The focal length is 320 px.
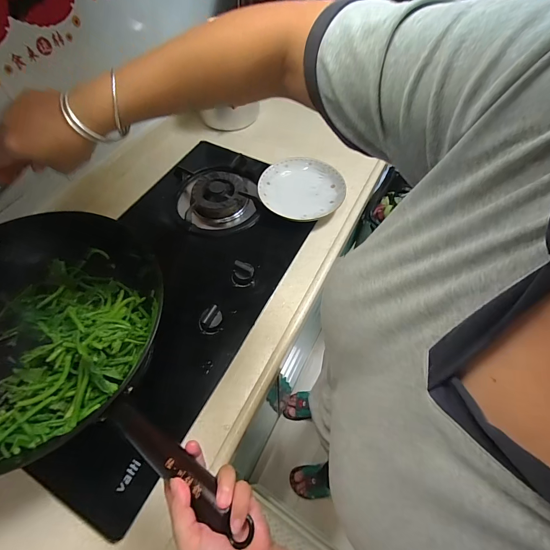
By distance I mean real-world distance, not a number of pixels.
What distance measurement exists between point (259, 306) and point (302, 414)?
85.1 cm

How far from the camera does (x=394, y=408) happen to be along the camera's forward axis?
0.731 ft

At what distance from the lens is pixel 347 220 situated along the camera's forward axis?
0.744 m

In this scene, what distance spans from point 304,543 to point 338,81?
2.626 ft

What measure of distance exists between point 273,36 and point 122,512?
2.029 feet

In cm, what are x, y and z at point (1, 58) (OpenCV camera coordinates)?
(-47.3, -37.6, 54.6)

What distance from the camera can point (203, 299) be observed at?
62.3 cm

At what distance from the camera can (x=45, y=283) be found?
0.570m

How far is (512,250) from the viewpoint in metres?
0.174

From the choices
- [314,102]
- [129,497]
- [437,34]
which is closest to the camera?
[437,34]

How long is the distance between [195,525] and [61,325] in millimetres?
353

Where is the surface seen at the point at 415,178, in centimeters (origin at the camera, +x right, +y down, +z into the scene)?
(12.5, -8.6, 27.7)

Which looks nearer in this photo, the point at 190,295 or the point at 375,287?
the point at 375,287

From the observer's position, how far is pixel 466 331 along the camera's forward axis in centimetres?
18.5

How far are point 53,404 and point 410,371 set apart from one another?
461 millimetres

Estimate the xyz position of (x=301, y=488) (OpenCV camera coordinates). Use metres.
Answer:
(0.096, 0.750, 1.196)

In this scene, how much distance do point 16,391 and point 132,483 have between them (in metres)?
0.208

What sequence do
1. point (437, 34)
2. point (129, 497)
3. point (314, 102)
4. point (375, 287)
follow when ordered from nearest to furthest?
point (437, 34)
point (375, 287)
point (314, 102)
point (129, 497)

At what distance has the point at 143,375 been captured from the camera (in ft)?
1.811

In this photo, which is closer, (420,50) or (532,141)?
(532,141)

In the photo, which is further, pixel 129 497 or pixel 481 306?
pixel 129 497

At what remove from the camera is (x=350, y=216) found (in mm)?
750

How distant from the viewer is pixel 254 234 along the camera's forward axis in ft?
2.368
